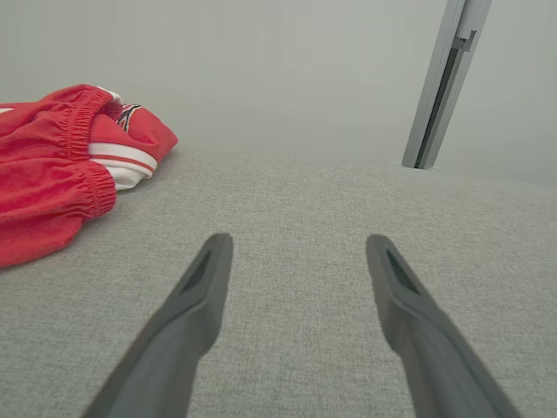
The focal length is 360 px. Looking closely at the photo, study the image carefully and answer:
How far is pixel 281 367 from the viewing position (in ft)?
0.600

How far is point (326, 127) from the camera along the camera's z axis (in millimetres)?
707

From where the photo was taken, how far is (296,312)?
0.697 ft

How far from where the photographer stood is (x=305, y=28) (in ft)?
2.031

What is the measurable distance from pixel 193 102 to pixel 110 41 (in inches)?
6.74

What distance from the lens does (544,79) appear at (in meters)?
0.617

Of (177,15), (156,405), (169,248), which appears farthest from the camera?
(177,15)

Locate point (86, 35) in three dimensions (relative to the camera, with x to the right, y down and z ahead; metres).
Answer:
(-0.338, -0.308, 0.666)

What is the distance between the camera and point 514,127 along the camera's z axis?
0.671 meters

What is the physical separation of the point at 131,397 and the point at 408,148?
28.68 inches

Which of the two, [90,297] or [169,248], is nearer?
[90,297]

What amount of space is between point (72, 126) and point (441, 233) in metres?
0.312

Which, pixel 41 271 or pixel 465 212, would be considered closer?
pixel 41 271

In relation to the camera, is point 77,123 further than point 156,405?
Yes

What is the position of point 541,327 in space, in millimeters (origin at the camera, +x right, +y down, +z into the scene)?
(164, 74, 207)

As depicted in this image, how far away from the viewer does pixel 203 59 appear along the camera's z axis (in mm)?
667

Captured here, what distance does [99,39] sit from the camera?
2.189ft

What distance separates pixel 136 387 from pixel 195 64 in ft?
2.256

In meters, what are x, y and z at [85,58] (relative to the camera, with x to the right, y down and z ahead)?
(-0.352, -0.276, 0.688)

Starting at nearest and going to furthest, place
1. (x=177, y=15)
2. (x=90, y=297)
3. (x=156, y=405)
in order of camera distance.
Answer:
(x=156, y=405) → (x=90, y=297) → (x=177, y=15)

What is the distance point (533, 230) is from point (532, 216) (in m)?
0.031

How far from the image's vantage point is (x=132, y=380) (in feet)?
0.212

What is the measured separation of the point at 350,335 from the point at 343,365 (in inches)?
0.78
